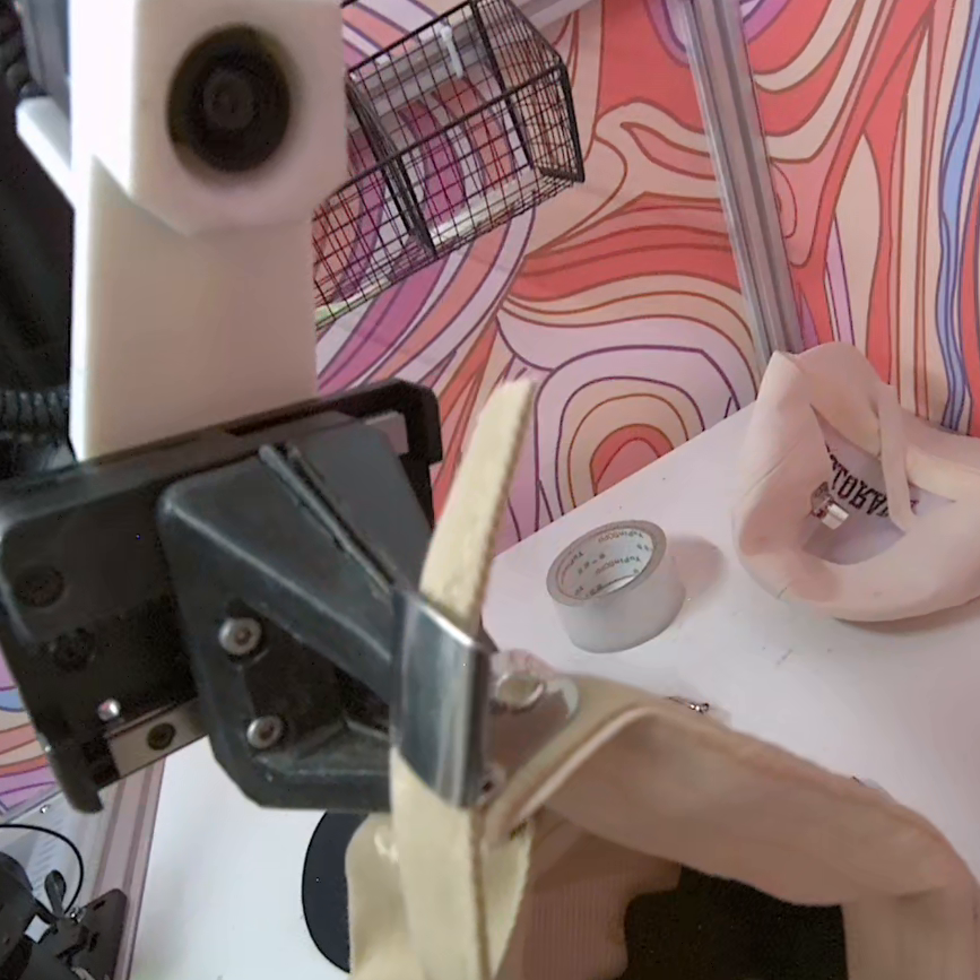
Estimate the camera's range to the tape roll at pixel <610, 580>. approximately 60.7 cm
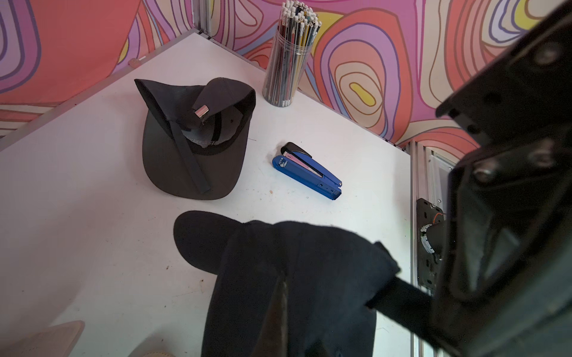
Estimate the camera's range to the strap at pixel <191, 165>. approximately 34.8 cm
